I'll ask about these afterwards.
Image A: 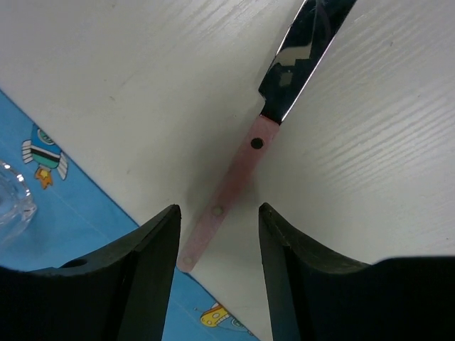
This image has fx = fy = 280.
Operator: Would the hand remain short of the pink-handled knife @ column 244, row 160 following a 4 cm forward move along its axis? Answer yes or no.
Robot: no
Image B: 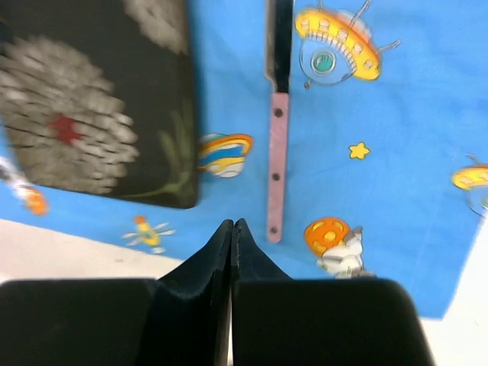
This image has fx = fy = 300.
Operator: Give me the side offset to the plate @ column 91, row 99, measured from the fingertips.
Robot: Approximately 11.7 cm left.
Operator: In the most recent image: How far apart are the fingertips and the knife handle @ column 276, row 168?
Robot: I estimate 8.1 cm.
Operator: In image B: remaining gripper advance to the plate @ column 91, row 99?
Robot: Roughly 12.6 cm ahead of the tips.
